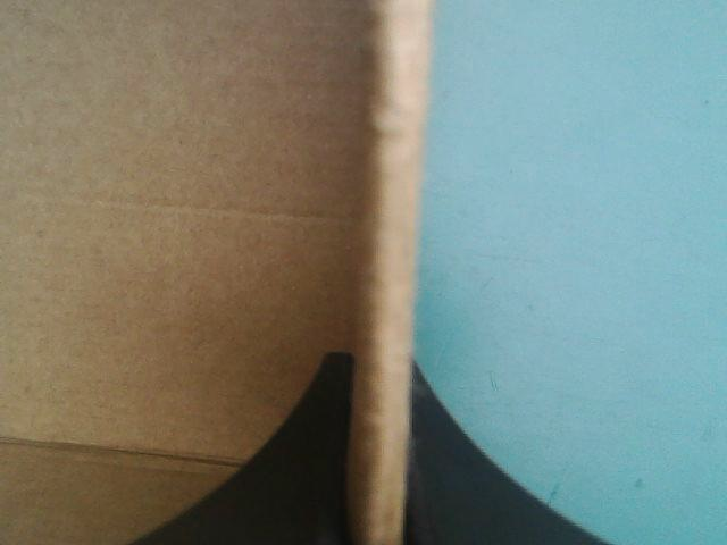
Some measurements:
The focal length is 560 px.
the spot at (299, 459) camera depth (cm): 8
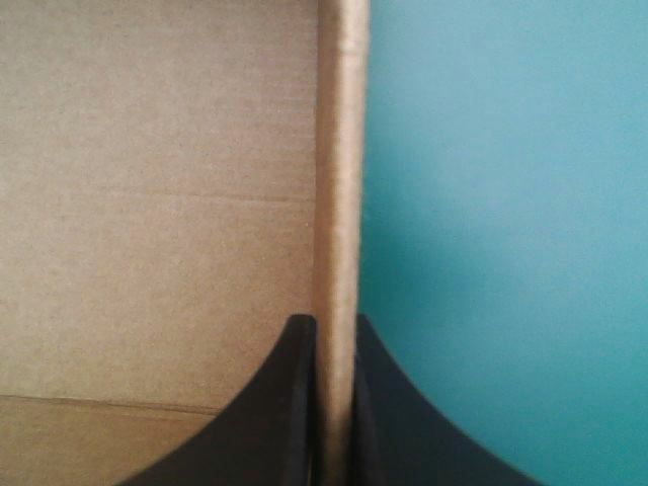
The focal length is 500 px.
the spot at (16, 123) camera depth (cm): 18
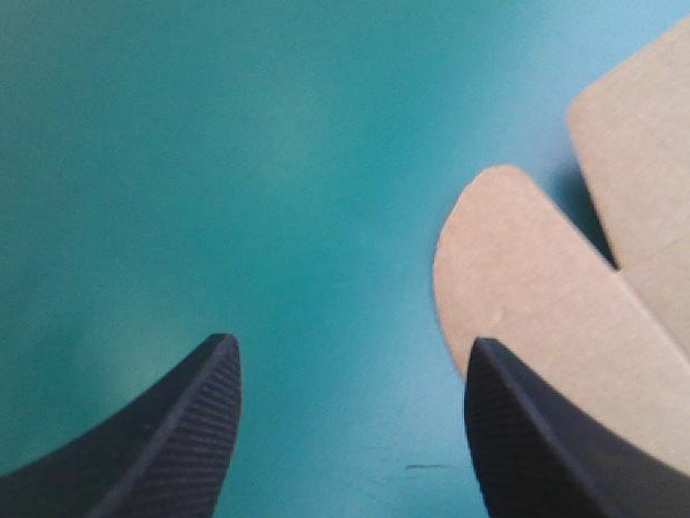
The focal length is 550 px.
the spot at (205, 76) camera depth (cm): 41
